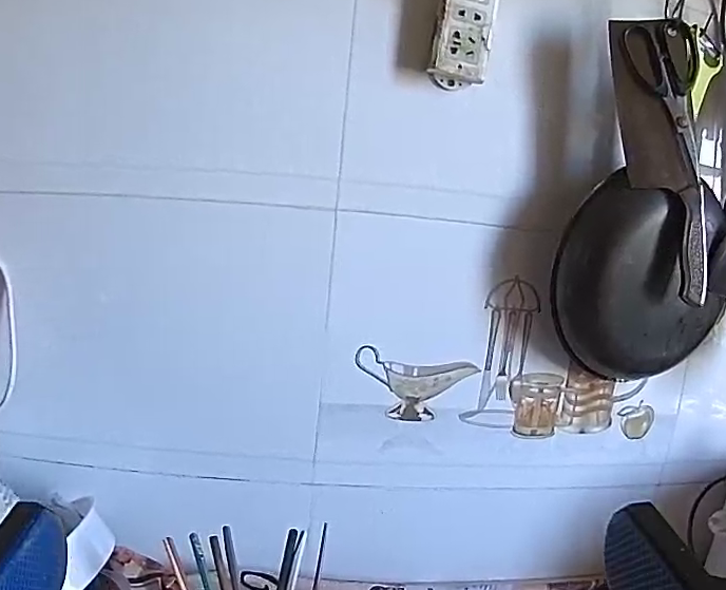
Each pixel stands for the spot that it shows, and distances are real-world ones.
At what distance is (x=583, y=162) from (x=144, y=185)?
45.4cm

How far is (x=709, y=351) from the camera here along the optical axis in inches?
28.25

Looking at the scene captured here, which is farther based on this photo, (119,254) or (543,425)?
(543,425)

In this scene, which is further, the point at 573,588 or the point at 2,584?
the point at 573,588

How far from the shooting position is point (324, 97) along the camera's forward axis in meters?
0.62

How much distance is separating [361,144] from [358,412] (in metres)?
0.27

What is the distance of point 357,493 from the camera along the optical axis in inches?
26.99

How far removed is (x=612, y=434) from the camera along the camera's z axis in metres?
0.72

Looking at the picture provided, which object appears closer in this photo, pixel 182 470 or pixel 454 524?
pixel 182 470

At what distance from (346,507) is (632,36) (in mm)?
581

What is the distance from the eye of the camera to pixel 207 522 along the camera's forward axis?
2.198 ft

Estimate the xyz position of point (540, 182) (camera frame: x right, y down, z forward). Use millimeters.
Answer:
(186, -119, 656)

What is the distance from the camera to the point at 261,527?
67.8 cm

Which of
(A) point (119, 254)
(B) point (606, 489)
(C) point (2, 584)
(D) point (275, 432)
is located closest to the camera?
(C) point (2, 584)

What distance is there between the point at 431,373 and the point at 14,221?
46.3 cm

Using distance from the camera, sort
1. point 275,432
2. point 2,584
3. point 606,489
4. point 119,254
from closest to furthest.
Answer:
1. point 2,584
2. point 119,254
3. point 275,432
4. point 606,489

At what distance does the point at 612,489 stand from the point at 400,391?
305 millimetres

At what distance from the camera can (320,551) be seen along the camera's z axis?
69.1 cm

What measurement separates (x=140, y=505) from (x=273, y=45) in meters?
0.50

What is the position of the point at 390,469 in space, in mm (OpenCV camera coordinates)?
(31, 188, 686)

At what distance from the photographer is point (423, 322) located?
2.180 feet

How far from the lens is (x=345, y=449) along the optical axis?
2.217 feet

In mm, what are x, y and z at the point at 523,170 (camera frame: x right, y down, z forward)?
(167, -130, 652)
